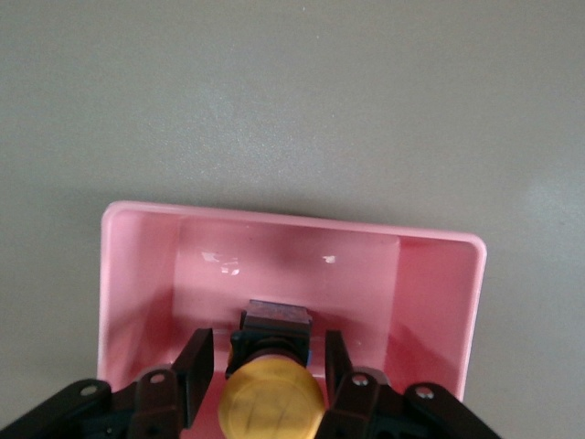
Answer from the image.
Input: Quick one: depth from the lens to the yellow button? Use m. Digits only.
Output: 0.125
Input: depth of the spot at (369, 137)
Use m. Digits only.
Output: 0.198
